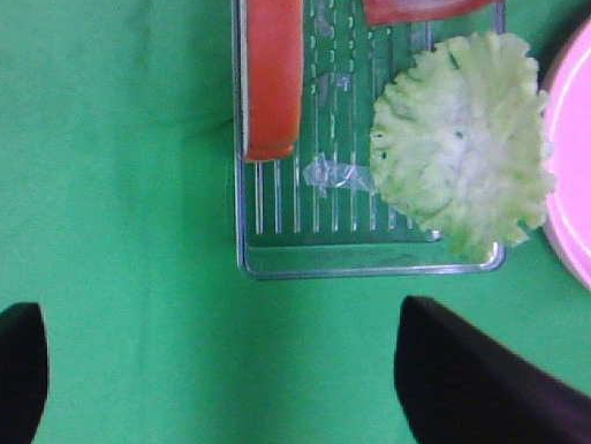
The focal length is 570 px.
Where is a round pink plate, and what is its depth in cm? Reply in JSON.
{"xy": [569, 76], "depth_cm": 31.2}
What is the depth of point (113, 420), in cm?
32.3
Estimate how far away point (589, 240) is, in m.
0.326
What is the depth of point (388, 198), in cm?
32.5
